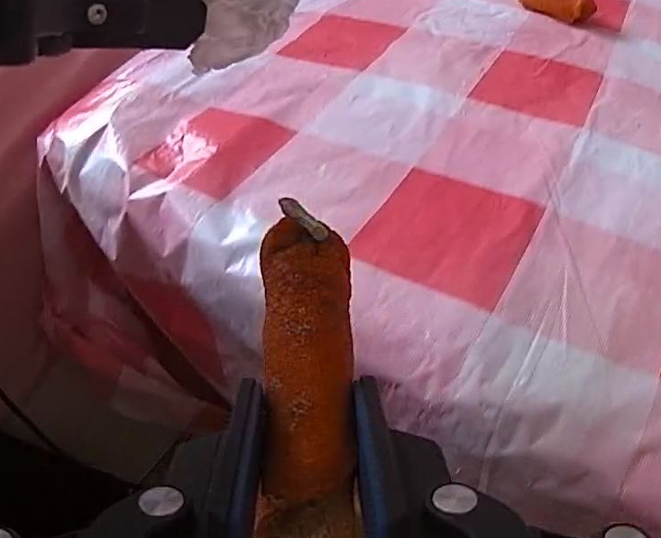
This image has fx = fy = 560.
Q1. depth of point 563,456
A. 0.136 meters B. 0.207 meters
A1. A

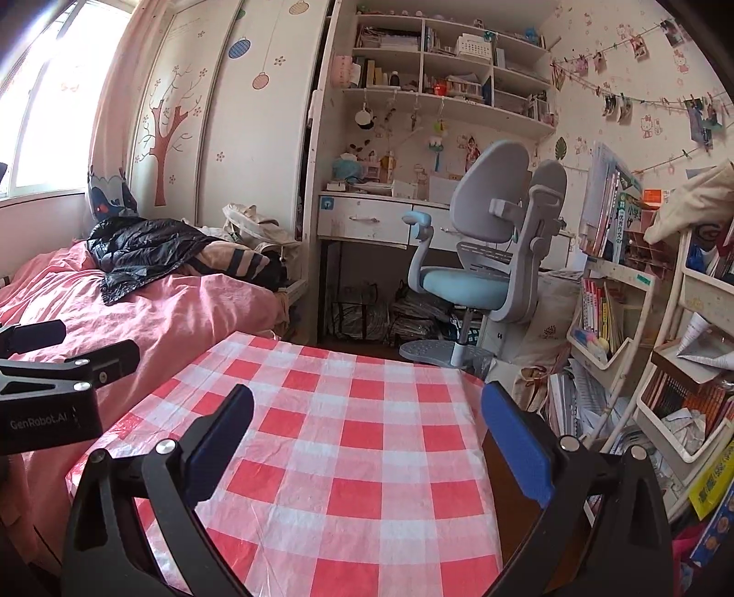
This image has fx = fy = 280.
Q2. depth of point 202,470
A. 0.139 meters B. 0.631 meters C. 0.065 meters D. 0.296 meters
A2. C

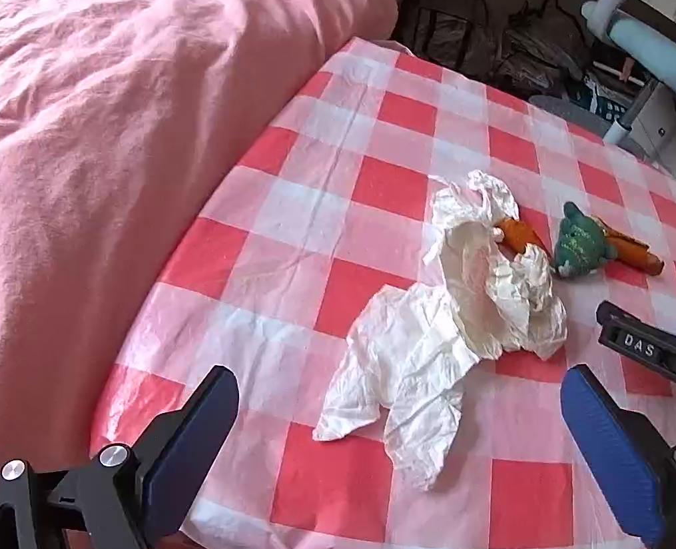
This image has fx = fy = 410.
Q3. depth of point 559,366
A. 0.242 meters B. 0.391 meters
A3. A

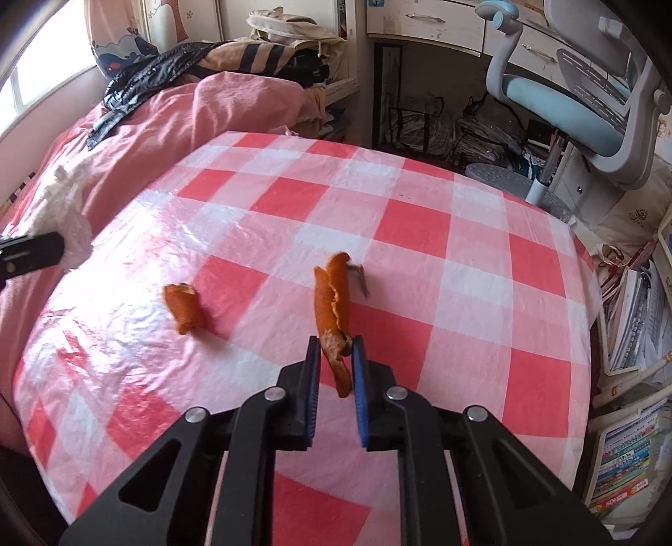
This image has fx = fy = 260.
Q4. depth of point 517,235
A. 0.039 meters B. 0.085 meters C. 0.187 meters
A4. C

